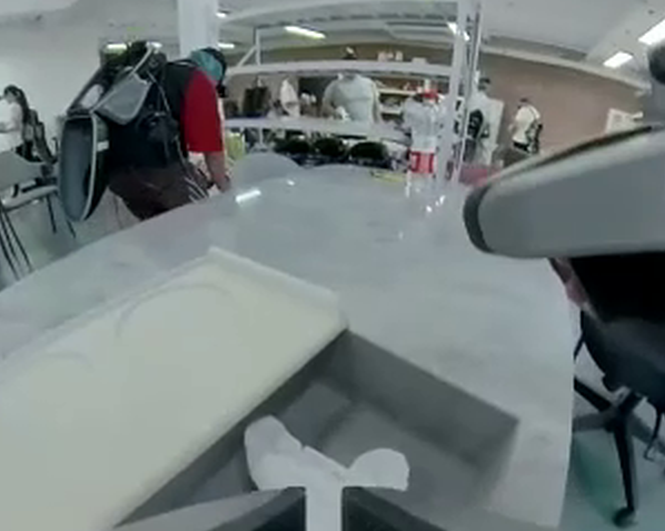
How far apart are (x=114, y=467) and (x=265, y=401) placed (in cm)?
8.1

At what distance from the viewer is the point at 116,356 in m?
0.174

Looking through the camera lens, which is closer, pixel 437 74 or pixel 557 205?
pixel 557 205

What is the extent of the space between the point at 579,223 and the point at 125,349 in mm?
227

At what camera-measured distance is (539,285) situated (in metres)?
0.431

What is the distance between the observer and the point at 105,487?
0.343 feet

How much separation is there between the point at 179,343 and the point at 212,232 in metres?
0.393

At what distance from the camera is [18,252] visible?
2.151 meters

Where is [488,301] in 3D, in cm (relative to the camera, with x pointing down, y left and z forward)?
(3.9, -18.8, 38.6)

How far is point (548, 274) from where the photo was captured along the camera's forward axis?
18.42 inches

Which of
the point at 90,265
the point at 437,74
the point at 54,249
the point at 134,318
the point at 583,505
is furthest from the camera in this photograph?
the point at 54,249

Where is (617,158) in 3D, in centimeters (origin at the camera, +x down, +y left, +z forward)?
(-3.3, -7.8, 7.8)

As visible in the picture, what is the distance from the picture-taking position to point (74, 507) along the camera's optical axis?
9.4cm

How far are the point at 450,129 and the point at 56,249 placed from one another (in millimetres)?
2976

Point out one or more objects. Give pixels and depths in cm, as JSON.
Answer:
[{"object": "open grey box", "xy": [470, 421], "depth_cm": 18.8}]

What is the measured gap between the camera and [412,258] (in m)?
0.479

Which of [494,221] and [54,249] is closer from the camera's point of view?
[494,221]

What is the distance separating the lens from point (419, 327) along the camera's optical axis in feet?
1.094
